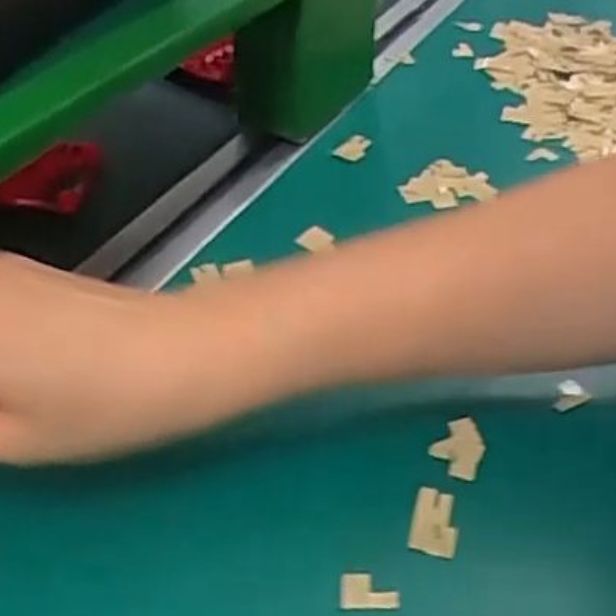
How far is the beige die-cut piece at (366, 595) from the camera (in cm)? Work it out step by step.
Edge pixels: (339, 593), (399, 594)
True size ≈ 2.0 cm
Size in the image = sqrt((399 - 339)^2 + (594 - 593)^2) = 60 px
Focal length ≈ 910 px
Depth = focal length * true size / size in the image = 910 * 2.0 / 60 = 30.3 cm
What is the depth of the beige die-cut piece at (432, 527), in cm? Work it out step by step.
Edge pixels: (432, 487), (433, 556)
True size ≈ 2.5 cm
Size in the image = sqrt((433 - 432)^2 + (556 - 487)^2) = 69 px
Depth = focal length * true size / size in the image = 910 * 2.5 / 69 = 33.0 cm
